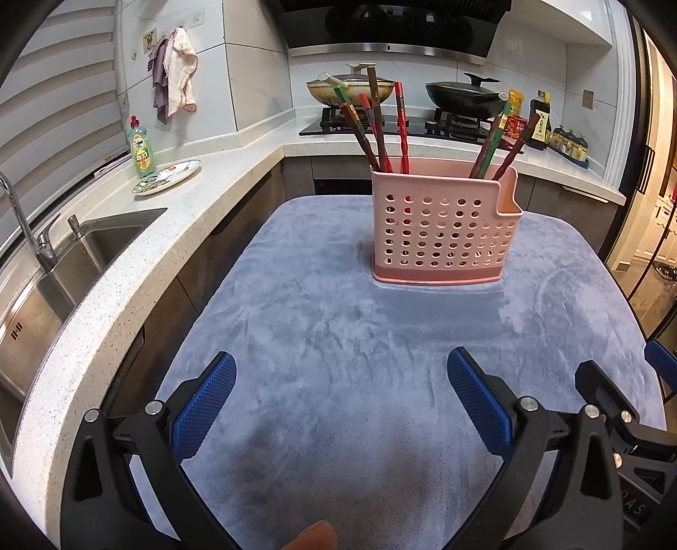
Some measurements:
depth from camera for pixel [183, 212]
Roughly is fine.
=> ~38 centimeters
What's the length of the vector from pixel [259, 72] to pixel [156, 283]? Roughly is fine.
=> ~86 centimeters
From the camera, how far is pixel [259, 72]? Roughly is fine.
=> ~70 centimeters
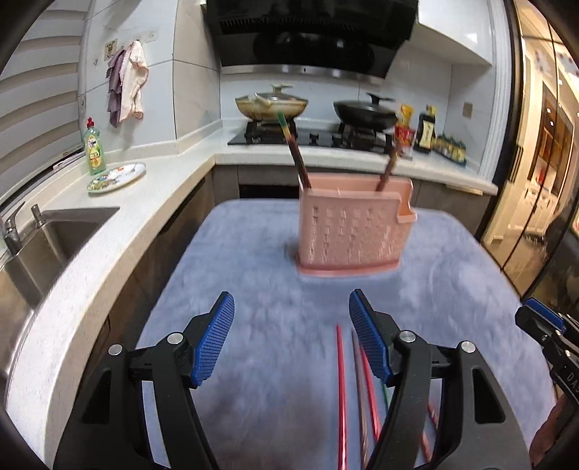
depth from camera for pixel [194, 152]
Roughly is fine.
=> ~71 centimeters
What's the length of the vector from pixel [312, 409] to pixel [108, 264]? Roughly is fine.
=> ~33 centimeters
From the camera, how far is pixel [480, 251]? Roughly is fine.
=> ~41 centimeters
